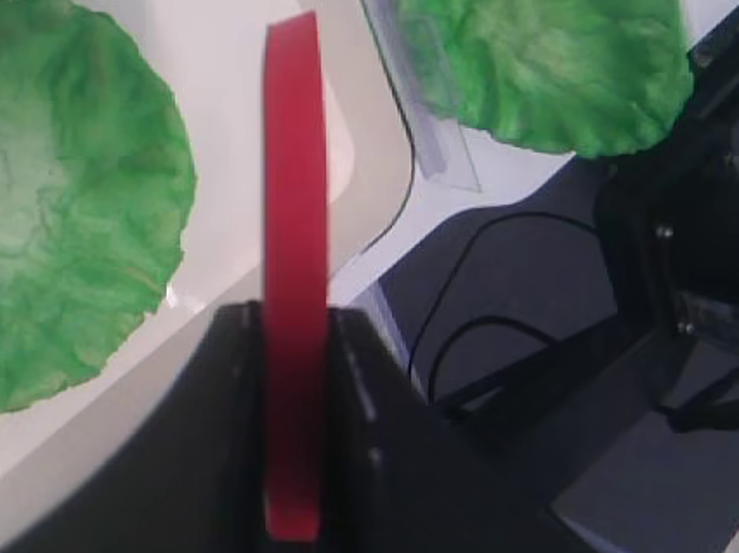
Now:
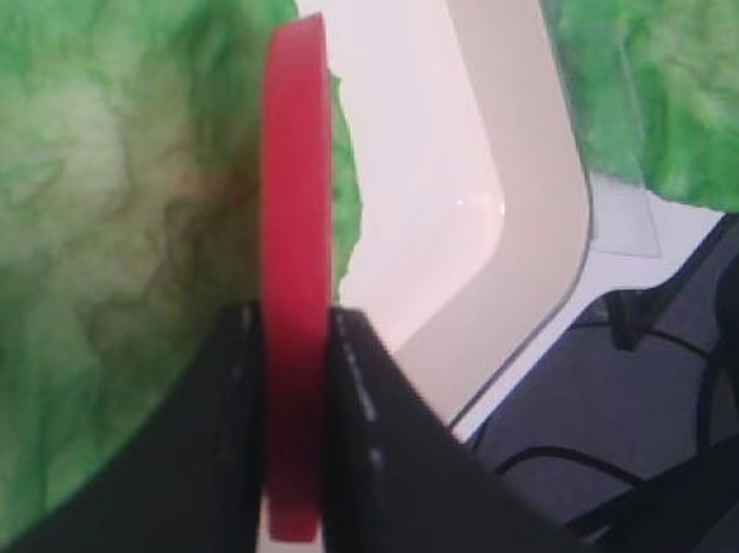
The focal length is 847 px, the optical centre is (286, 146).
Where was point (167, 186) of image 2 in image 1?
[37, 177]
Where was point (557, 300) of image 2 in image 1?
[381, 229]
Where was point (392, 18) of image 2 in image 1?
[246, 20]
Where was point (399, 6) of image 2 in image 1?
[252, 10]
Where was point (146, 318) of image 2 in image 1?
[29, 261]
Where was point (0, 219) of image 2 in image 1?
out of view
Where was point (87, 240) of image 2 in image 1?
out of view
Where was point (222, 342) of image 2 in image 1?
on the gripper
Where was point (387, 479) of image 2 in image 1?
on the gripper
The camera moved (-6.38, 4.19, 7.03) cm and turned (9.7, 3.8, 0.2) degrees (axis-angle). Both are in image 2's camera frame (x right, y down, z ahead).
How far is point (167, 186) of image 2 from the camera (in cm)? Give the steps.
Same point in image 1: (37, 177)
Lens distortion: small
With the camera's turn undone = (37, 177) rotated by (-9.7, -3.8, -0.2) degrees = (-31, 326)
Parallax in x = -31 - 167 = -198 px
Pixels from centre = -31 - 286 = -317 px
Depth = (focal length * move right - pixels from centre * move ahead) / parallax = (847 * (-6.38) - (-317) * 7.03) / (-198) = (-5403.86 - (-2228.51)) / (-198) = -3175.35 / (-198) = 16.0 cm
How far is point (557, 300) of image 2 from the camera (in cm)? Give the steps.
Same point in image 1: (381, 229)
Lens distortion: small
With the camera's turn undone = (381, 229) rotated by (-9.7, -3.8, -0.2) degrees = (327, 377)
Parallax in x = 327 - 557 = -230 px
Pixels from centre = 327 - 286 = 41 px
Depth = (focal length * move right - pixels from centre * move ahead) / parallax = (847 * (-6.38) - 41 * 7.03) / (-230) = (-5403.86 - 288.23) / (-230) = -5692.09 / (-230) = 24.7 cm
